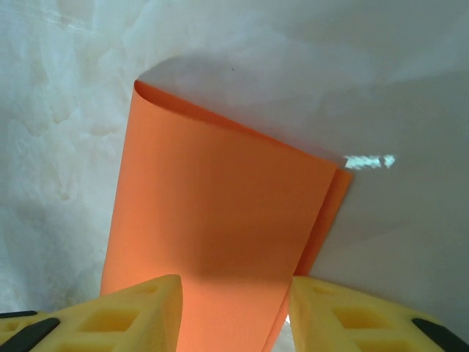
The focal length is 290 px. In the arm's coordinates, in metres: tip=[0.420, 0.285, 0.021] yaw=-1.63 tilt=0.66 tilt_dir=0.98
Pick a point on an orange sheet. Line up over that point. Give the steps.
Orange sheet: pixel (218, 205)
Where the gripper would land: (248, 278)
Error right in the picture ≈ -0.009 m
Error up in the picture ≈ 0.024 m
Picture right, in the arm's axes = (cos(yaw), sin(yaw)) = (cos(-1.63), sin(-1.63)) = (-0.059, -0.998)
Picture up, in the arm's axes = (-sin(yaw), cos(yaw)) = (0.998, -0.059)
Move = error right × picture right + error up × picture up = -0.009 × (-0.059, -0.998) + 0.024 × (0.998, -0.059) = (0.024, 0.008) m
Target = tip + move = (0.420, 0.285) + (0.024, 0.008) = (0.444, 0.293) m
Length of the move = √(0.024² + 0.008²) = 0.025 m
Already lined up (within 0.02 m)? 0.025 ≥ 0.02, so no
